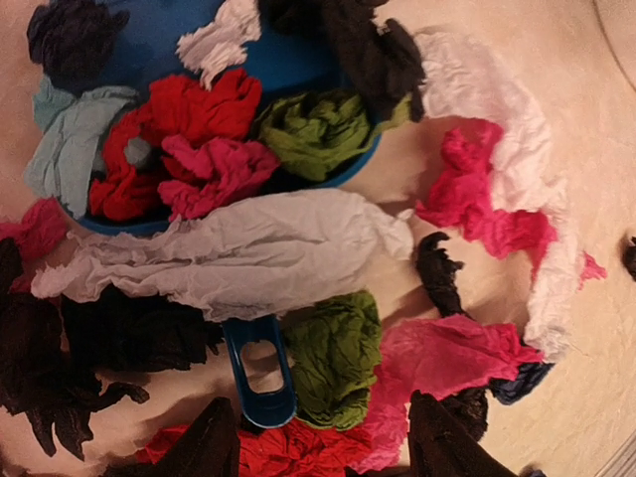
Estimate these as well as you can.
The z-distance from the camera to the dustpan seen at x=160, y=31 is 11.2 cm.
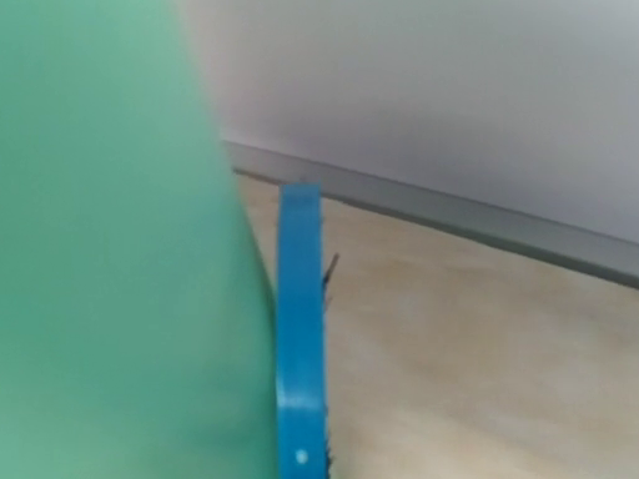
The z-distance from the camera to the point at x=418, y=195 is 35.3 cm.
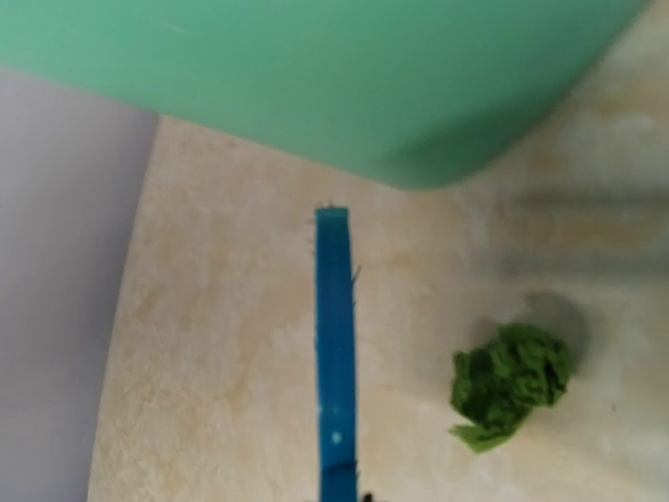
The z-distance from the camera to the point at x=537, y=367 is 16.9 cm.
